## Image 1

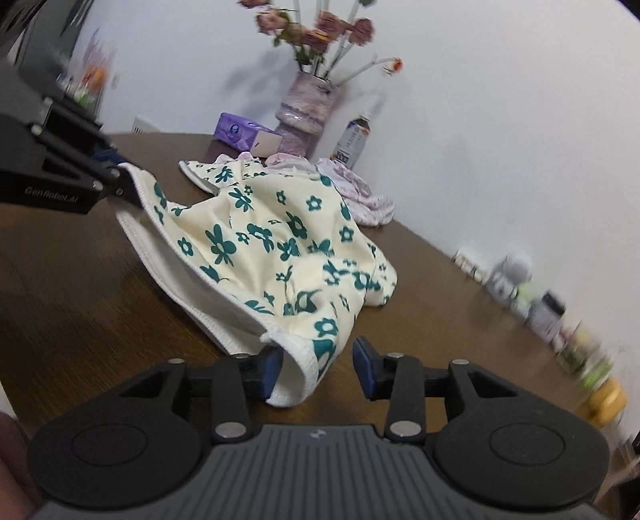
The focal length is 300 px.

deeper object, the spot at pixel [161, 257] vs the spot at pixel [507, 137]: The spot at pixel [507, 137]
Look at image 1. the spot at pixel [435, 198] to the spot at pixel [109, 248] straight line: 28.0 inches
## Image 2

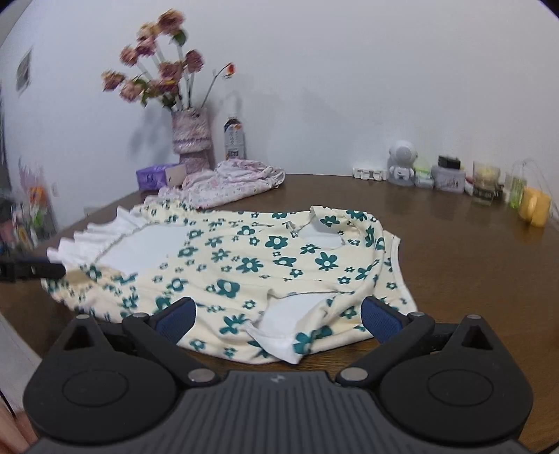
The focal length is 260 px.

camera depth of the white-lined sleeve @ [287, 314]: 9.8 inches
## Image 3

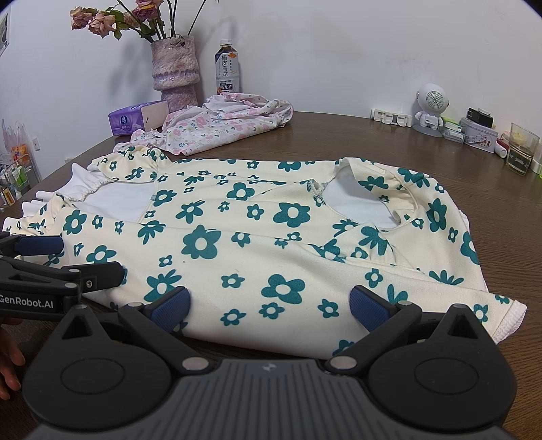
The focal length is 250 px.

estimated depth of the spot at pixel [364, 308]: 4.5 inches
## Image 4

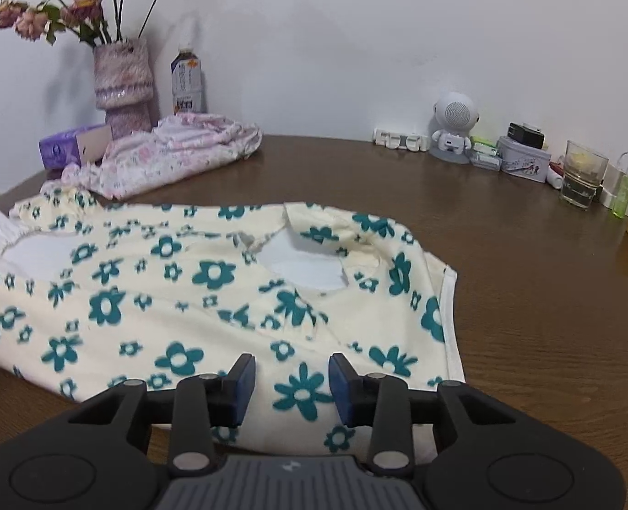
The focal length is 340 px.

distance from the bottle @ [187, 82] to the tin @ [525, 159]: 26.2 inches
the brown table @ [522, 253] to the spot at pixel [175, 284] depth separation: 3.0 inches
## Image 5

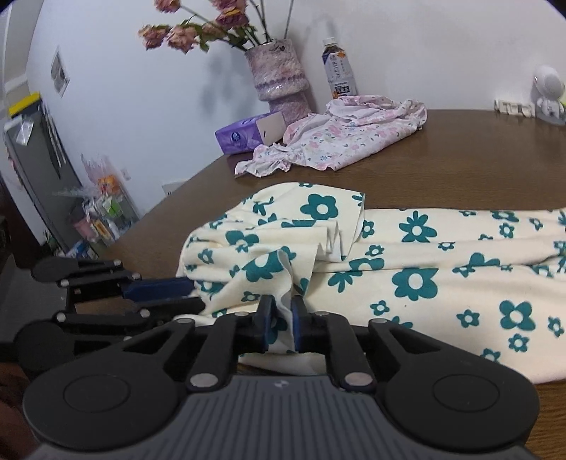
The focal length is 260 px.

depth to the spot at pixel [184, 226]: 14.3 inches
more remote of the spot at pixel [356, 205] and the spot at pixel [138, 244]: The spot at pixel [138, 244]
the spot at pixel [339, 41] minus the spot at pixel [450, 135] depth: 6.4 inches
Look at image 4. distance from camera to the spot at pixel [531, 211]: 16.5 inches
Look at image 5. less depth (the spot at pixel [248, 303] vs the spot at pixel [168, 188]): The spot at pixel [248, 303]
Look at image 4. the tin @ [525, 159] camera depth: 21.5 inches
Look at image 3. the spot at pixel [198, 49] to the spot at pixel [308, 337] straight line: 30.5 inches
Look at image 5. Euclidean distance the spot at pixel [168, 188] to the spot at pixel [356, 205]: 50.6 inches
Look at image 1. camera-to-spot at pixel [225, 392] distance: 2.8 inches
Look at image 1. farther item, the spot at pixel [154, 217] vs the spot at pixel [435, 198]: The spot at pixel [435, 198]
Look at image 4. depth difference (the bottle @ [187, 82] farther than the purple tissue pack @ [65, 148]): 3.7 inches
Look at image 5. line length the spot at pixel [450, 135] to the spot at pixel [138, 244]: 21.2 inches
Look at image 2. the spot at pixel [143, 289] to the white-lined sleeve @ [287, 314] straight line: 6.9 inches
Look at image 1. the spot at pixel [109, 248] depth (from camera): 8.6 inches
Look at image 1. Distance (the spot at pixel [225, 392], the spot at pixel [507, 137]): 31.4 inches
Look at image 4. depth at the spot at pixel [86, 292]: 8.2 inches
